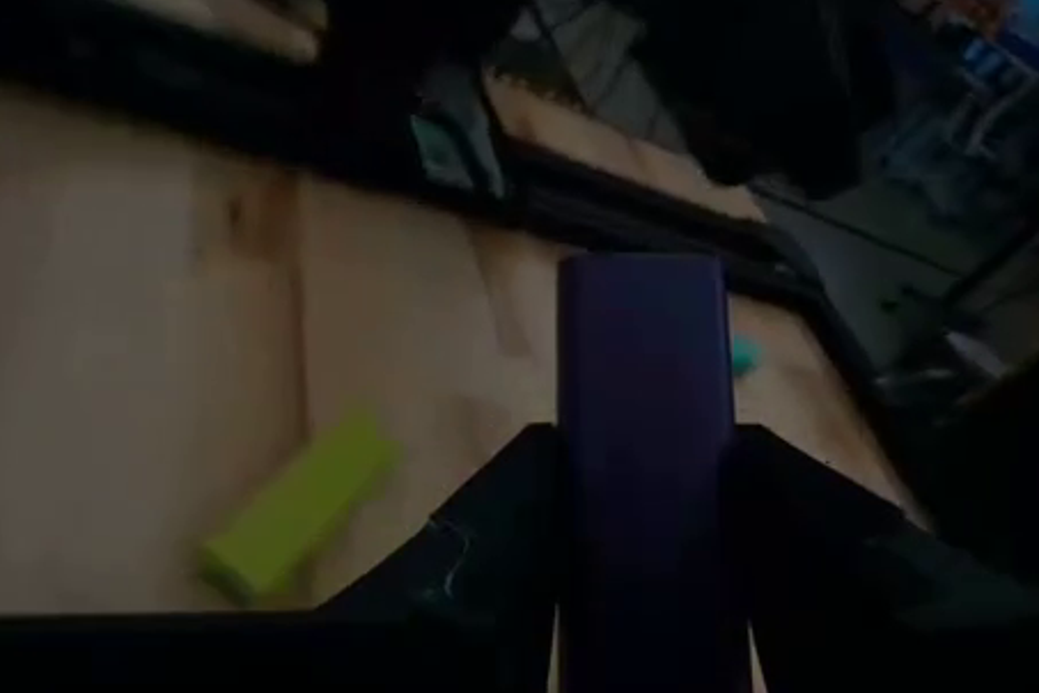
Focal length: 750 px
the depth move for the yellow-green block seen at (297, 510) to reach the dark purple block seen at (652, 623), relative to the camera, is closer
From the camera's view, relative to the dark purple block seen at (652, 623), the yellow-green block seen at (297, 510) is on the left.
